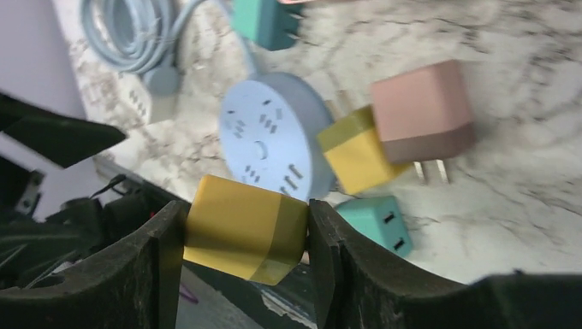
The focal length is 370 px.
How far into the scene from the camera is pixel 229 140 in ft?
1.015

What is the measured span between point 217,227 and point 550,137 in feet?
0.496

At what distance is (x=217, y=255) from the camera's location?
134 millimetres

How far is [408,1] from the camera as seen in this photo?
195mm

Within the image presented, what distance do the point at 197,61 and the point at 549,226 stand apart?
12.18 inches

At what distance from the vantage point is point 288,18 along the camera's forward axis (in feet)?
0.787

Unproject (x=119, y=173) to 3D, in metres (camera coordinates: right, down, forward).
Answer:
(-0.326, 0.018, 0.683)

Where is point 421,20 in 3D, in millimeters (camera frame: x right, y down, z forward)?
(67, -75, 194)

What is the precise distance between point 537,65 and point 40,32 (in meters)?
0.819

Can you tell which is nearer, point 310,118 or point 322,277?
point 322,277

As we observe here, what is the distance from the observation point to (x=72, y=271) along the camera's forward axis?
0.076 m

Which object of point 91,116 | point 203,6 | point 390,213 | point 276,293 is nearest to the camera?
point 390,213

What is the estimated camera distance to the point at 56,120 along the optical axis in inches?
9.35

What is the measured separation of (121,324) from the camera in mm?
68

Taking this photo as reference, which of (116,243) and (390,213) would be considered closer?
(116,243)

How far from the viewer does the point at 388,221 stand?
0.770 ft

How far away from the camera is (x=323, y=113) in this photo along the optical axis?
255 millimetres

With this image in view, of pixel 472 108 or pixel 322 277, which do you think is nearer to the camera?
pixel 322 277

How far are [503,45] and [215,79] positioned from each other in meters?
0.245

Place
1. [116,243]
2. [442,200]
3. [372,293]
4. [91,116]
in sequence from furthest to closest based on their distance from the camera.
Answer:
[91,116], [442,200], [116,243], [372,293]

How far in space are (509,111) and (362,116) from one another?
0.071 metres

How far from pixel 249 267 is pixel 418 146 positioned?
106 mm

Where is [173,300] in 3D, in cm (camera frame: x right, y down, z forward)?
(-3.6, 4.1, 11.0)
